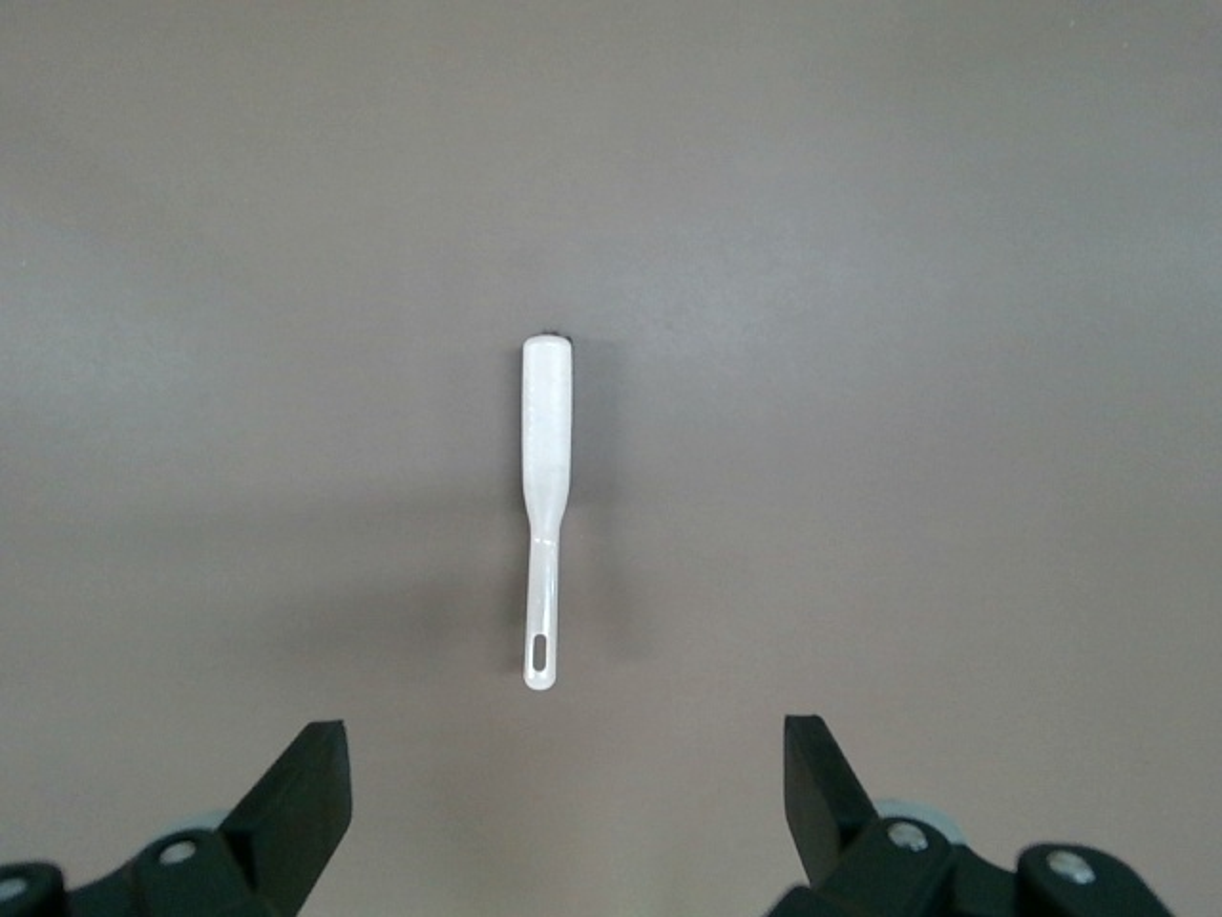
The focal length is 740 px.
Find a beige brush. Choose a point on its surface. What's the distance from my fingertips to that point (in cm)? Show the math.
Where the fingertips would meet: pixel (567, 730), depth ~ 16.4 cm
Beige brush: pixel (548, 461), depth ~ 58.4 cm
Ahead = object depth - fingertip depth = 58.4 - 16.4 = 42.0 cm
Right of the fingertips ~ -4.2 cm
Down from the fingertips ~ -6.0 cm
Total distance = sqrt(ahead**2 + right**2 + down**2) = sqrt(42.0**2 + (-4.2)**2 + (-6.0)**2) = 42.6 cm
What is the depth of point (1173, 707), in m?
0.667
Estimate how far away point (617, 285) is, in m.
0.617
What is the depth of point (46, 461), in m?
0.630
